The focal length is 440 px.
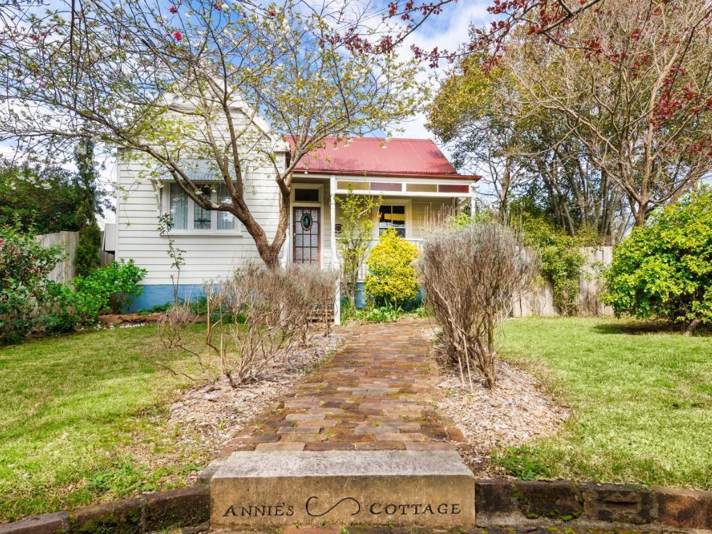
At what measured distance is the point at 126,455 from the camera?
11.0 ft

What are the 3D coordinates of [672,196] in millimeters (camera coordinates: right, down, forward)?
(9848, -2190, 13291)

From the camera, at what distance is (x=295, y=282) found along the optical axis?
6.01 m

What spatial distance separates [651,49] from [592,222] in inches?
377

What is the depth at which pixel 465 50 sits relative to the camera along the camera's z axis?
354 centimetres

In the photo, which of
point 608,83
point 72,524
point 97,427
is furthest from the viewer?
point 608,83

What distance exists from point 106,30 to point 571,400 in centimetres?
561

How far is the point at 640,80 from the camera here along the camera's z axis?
11233 millimetres

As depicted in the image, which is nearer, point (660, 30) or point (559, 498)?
point (559, 498)

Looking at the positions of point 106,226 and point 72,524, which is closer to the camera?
point 72,524

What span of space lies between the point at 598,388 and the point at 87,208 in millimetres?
20756

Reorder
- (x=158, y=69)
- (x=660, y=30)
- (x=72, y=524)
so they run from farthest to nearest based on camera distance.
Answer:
(x=660, y=30), (x=158, y=69), (x=72, y=524)

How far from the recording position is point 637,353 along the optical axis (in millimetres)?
6282

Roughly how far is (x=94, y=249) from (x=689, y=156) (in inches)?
727

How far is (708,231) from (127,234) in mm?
13406

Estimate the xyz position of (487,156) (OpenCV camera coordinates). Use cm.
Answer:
(598, -500, 1982)

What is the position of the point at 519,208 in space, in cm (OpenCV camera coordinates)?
(699, -251, 1859)

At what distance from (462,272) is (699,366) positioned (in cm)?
347

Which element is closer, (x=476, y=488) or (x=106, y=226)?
(x=476, y=488)

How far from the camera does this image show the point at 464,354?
515 cm

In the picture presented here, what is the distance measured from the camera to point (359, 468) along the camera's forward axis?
2.77 m

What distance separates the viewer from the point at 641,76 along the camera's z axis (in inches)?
455

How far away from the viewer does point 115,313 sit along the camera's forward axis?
11.8 metres
